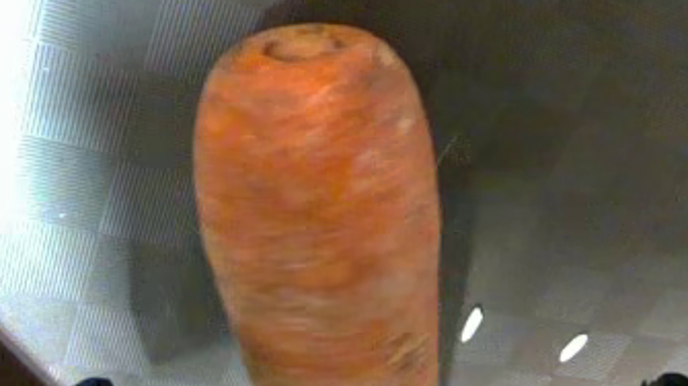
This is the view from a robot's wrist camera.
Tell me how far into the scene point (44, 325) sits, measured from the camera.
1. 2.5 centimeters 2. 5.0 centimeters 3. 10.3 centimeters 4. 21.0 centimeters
3
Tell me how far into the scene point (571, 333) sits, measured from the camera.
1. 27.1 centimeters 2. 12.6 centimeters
2
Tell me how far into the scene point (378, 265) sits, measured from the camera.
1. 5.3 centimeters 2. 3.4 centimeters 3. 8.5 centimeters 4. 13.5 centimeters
3
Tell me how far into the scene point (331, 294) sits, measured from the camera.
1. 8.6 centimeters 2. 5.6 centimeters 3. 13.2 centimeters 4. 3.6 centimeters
1
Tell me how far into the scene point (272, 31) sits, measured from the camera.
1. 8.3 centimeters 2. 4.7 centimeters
1
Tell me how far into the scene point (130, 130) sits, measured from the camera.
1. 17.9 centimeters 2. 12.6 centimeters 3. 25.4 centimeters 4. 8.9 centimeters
4
